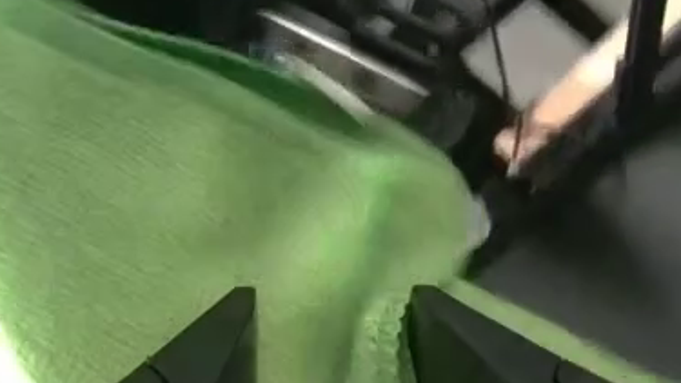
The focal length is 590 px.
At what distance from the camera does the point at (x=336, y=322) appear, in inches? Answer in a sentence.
The range from the camera to the point at (x=336, y=322) is 4.4in.
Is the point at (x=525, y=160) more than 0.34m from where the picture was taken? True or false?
True.
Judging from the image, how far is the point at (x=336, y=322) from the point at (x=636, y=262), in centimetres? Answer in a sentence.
The distance of the point at (x=336, y=322) from the point at (x=636, y=262) is about 44.2cm.
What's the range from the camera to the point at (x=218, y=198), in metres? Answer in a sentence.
The distance between the lens and the point at (x=218, y=198) is 0.122m.
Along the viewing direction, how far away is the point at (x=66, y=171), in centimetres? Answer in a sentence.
The range from the camera to the point at (x=66, y=171) is 11.7cm.
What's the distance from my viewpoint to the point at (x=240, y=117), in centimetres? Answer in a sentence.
The distance between the lens and the point at (x=240, y=117) is 12.5cm.
